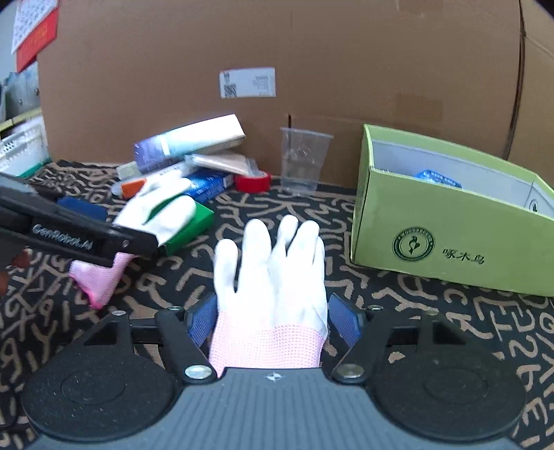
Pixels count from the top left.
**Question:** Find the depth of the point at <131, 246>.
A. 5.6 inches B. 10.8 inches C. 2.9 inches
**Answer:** A

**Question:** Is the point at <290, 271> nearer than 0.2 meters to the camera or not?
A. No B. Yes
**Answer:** B

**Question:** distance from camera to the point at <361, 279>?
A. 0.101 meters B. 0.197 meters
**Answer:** B

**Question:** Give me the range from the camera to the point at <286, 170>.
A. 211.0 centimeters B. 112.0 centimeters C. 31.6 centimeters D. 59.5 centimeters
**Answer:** C

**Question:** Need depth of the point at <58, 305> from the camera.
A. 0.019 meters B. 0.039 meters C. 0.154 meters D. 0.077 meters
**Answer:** C

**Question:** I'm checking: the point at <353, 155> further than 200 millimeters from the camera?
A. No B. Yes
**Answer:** B

